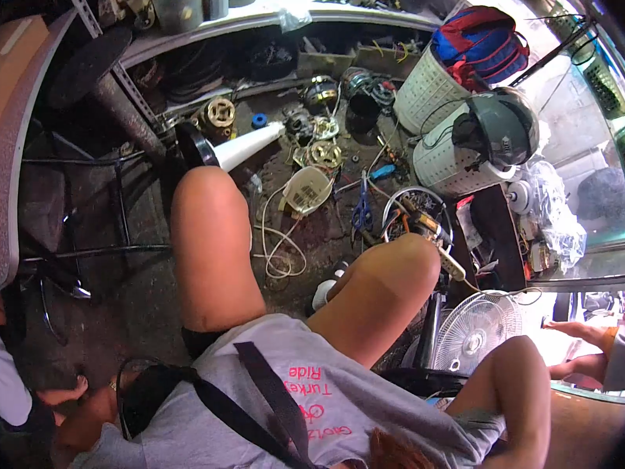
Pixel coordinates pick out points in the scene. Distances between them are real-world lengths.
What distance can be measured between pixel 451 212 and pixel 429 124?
360 mm

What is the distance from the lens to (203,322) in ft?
1.19

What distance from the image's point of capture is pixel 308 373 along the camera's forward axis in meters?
0.23

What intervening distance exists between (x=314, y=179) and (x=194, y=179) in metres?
0.55

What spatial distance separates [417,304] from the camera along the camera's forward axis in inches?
14.97

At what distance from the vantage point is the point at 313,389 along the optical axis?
21.6 centimetres

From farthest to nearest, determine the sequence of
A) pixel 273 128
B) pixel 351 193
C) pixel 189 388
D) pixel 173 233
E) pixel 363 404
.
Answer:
pixel 351 193, pixel 273 128, pixel 173 233, pixel 363 404, pixel 189 388

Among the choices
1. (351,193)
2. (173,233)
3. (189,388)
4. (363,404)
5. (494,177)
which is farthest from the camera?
(351,193)

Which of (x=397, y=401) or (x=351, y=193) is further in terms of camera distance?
(x=351, y=193)

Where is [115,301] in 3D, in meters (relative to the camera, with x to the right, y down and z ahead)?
(-0.765, 0.261, 0.679)

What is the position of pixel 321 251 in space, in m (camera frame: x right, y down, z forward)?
(0.032, 0.056, 0.806)

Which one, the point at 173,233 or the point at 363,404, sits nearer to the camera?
the point at 363,404

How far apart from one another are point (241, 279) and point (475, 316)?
84.7cm

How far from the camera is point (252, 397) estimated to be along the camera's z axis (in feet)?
0.58

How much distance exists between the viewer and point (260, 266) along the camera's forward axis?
75.5cm

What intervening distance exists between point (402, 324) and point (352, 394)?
21.0cm

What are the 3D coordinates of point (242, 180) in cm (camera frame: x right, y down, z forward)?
(-24.4, -19.0, 80.5)

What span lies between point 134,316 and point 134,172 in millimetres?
534

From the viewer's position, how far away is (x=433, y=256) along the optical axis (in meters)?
0.36

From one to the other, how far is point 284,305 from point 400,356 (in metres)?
0.46

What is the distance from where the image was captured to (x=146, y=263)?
0.69m

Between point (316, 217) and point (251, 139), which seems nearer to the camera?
point (251, 139)

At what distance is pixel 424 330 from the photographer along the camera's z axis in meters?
0.68
